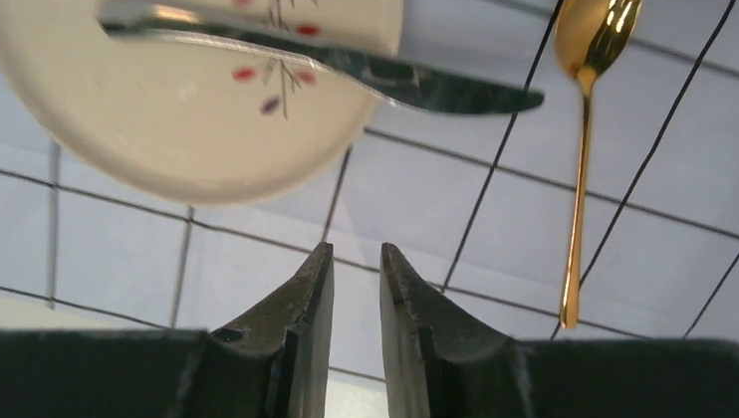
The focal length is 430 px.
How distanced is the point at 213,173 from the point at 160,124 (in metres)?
0.038

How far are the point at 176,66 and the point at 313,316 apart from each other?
0.190 metres

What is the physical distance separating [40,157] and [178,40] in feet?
0.374

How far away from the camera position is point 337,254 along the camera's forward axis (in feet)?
0.876

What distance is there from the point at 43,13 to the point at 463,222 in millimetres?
251

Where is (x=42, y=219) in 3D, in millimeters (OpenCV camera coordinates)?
(-202, 7, 259)

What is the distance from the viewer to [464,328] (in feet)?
0.251

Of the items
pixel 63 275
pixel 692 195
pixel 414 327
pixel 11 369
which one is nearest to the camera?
pixel 11 369

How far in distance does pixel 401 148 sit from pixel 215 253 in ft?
0.435

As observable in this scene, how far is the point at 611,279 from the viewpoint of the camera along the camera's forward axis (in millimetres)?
272

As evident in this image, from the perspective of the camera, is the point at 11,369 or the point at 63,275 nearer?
the point at 11,369

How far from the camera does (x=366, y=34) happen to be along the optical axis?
0.215 metres

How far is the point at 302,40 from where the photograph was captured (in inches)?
8.47

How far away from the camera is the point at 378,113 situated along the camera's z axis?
9.30 inches

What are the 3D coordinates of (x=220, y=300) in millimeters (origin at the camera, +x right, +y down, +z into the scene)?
(-97, 60, 279)

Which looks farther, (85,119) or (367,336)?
(367,336)

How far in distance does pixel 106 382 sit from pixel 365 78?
0.663 feet

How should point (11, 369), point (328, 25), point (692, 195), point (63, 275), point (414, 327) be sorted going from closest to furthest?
point (11, 369)
point (414, 327)
point (328, 25)
point (692, 195)
point (63, 275)

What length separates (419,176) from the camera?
0.817 feet

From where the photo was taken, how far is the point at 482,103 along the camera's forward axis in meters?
0.216

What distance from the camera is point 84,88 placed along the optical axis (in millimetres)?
224

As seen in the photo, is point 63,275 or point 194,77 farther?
point 63,275

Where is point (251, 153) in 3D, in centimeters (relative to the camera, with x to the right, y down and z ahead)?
(-6.6, -3.1, 23.8)
